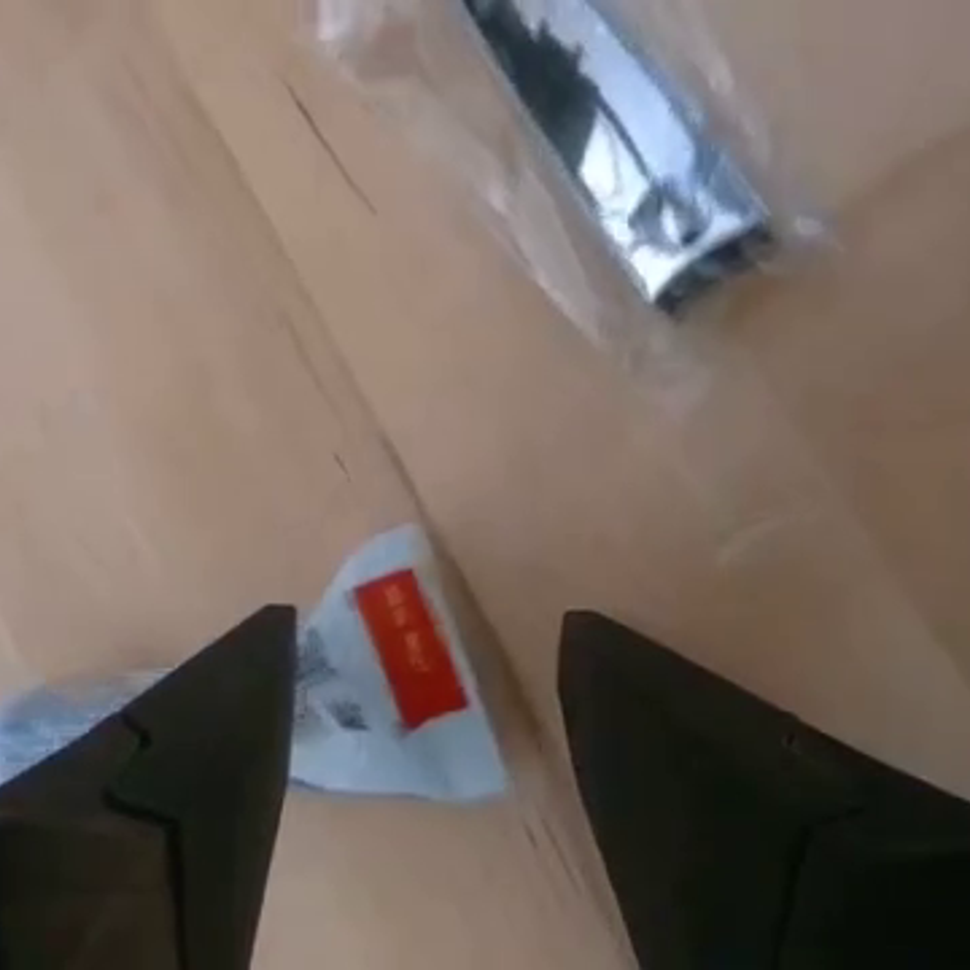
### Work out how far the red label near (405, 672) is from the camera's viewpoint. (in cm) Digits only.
12.3

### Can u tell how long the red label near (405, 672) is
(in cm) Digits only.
2.1

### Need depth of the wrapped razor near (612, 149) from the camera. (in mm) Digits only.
97

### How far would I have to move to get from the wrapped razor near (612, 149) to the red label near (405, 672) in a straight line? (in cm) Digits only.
7.2

